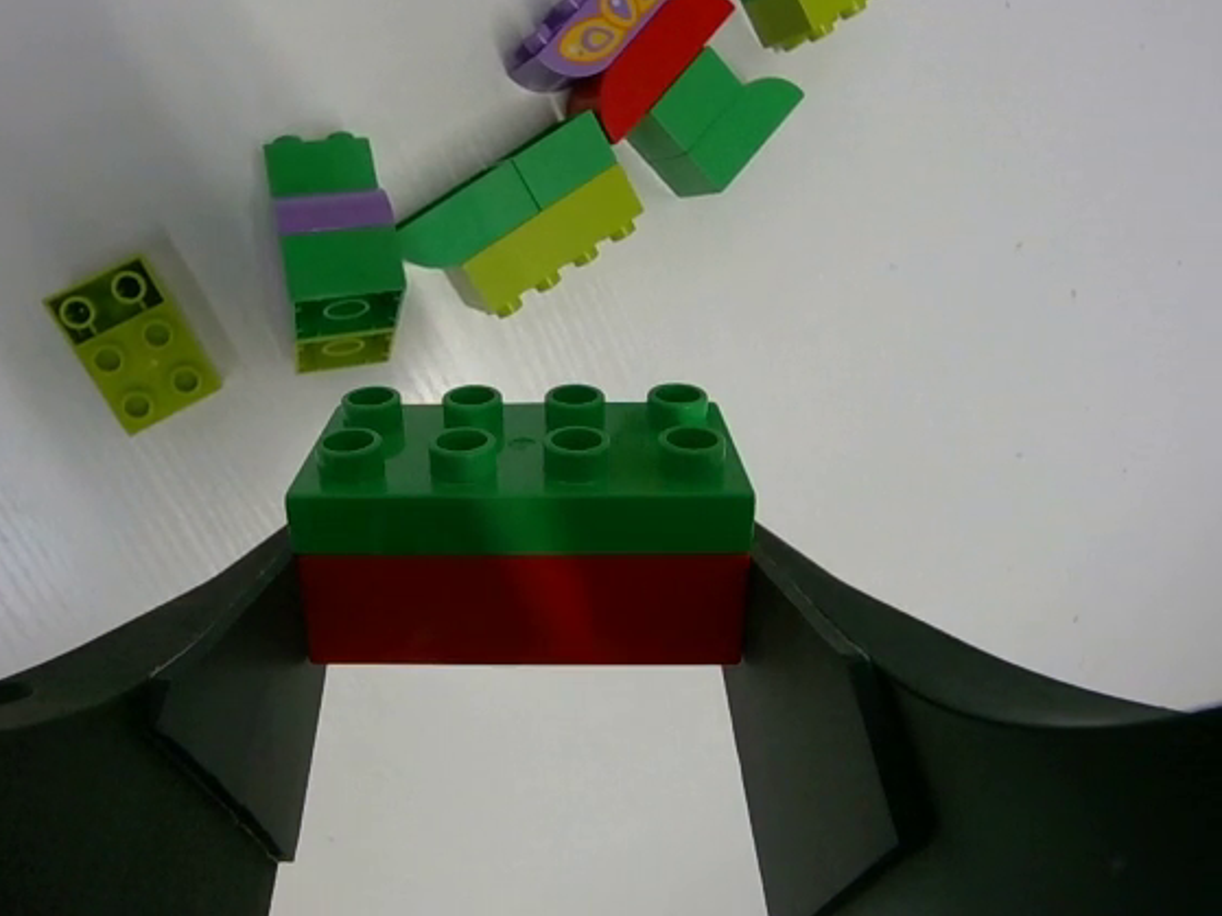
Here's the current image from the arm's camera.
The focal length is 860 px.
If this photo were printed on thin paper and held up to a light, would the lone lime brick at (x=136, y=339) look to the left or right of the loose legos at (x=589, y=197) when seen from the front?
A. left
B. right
A
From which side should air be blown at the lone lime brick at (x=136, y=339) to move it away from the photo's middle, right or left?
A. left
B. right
B
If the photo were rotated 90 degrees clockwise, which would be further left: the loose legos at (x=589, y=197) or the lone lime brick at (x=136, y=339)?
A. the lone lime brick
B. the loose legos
A
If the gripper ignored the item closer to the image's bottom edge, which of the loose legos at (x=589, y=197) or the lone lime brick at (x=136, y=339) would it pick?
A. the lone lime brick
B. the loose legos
B
